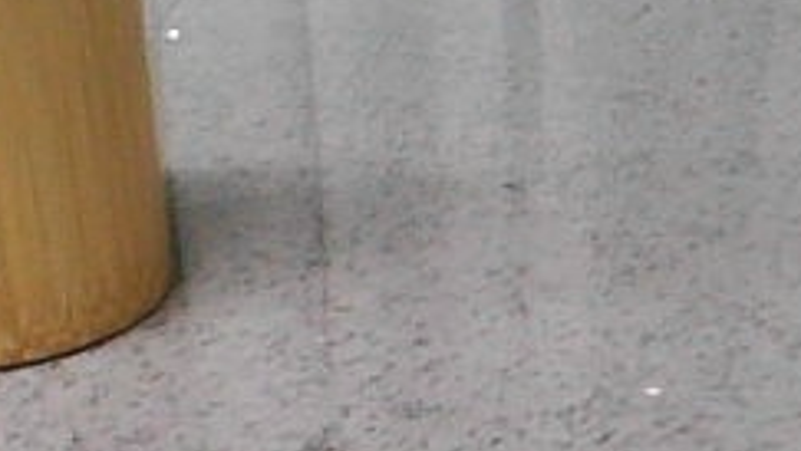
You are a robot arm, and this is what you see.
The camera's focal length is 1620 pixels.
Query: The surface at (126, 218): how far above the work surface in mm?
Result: 26 millimetres
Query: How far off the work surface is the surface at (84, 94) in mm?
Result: 57 millimetres
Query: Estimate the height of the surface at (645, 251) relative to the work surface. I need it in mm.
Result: 0 millimetres
